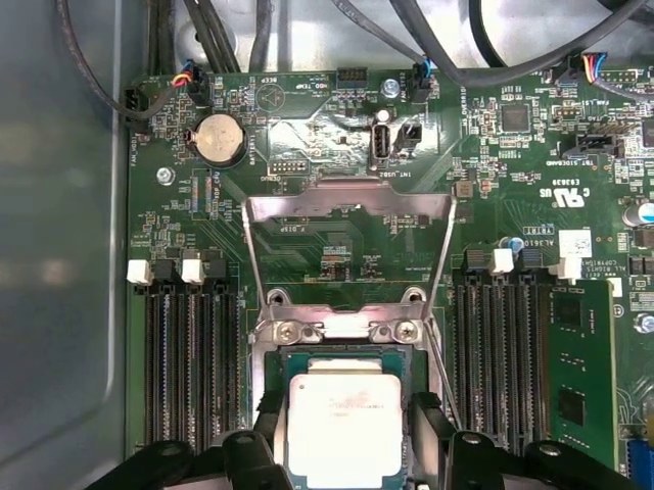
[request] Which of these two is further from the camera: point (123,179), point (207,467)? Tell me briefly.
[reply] Point (123,179), by depth.
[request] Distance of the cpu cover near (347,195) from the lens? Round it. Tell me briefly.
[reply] Depth: 17 centimeters.
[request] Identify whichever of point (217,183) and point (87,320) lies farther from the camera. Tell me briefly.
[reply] Point (217,183), by depth.
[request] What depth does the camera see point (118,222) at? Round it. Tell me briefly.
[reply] About 16 centimeters from the camera.
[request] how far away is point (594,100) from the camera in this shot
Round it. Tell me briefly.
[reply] I'd estimate 17 centimeters.
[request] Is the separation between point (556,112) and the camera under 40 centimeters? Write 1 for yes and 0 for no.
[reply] 1
